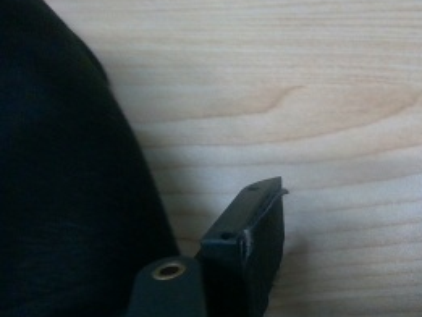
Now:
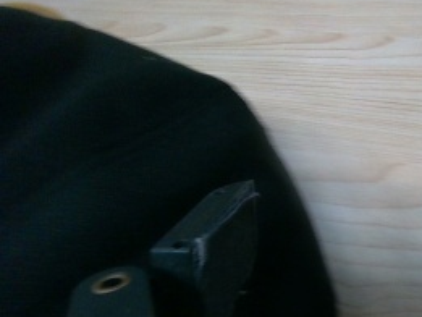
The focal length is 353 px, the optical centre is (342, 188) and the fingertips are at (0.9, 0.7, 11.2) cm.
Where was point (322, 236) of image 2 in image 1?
[192, 187]
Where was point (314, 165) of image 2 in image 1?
[185, 101]
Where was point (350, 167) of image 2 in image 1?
[232, 98]
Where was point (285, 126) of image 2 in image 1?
[146, 60]
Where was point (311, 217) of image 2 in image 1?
[169, 165]
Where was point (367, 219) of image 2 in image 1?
[257, 158]
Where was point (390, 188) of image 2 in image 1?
[287, 116]
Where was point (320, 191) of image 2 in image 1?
[192, 131]
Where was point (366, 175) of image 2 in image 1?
[254, 105]
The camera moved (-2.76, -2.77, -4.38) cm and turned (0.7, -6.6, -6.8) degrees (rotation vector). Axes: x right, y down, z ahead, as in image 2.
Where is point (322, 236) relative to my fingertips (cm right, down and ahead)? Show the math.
Same point in image 1: (192, 187)
Lens distortion: small
Corrected for the turn = (192, 187) rotated by (-0.7, 6.6, 6.8) degrees = (239, 177)
Disparity in x = 239 - 322 = -83 px
Pixels from centre = 239 - 342 = -103 px
Depth = (focal length · move right - pixels from centre · move ahead) / disparity = (353 · (-2.76) - (-103) · (-4.38)) / (-83) = (-974.28 - 451.14) / (-83) = -1425.42 / (-83) = 17.2 cm
Right of the camera = (x - centre x) · depth / focal length = (322 - 342) · 17.2 / 353 = -1.0 cm
Down from the camera = (y - centre y) · depth / focal length = (236 - 188) · 17.2 / 353 = 2.3 cm
Offset = (right, down, depth) - fingertips = (-1.0, 2.3, 17.2) - (0.9, 0.7, 11.2) = (-1.9, 1.6, 6.0) cm
Would closing now pinch that exact spot? no
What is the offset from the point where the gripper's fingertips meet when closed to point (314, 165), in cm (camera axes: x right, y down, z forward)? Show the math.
Same point in image 1: (185, 101)
Lens distortion: small
Corrected for the turn = (185, 101) rotated by (-0.7, 6.6, 6.8) degrees = (242, 94)
Disparity in x = 242 - 314 = -72 px
Pixels from centre = 242 - 342 = -100 px
Depth = (focal length · move right - pixels from centre · move ahead) / disparity = (353 · (-2.76) - (-100) · (-4.38)) / (-72) = (-974.28 - 438) / (-72) = -1412.28 / (-72) = 19.6 cm
Right of the camera = (x - centre x) · depth / focal length = (314 - 342) · 19.6 / 353 = -1.6 cm
Down from the camera = (y - centre y) · depth / focal length = (165 - 188) · 19.6 / 353 = -1.3 cm
Offset = (right, down, depth) - fingertips = (-1.6, -1.3, 19.6) - (0.9, 0.7, 11.2) = (-2.5, -2.0, 8.4) cm
Would closing now pinch that exact spot? no
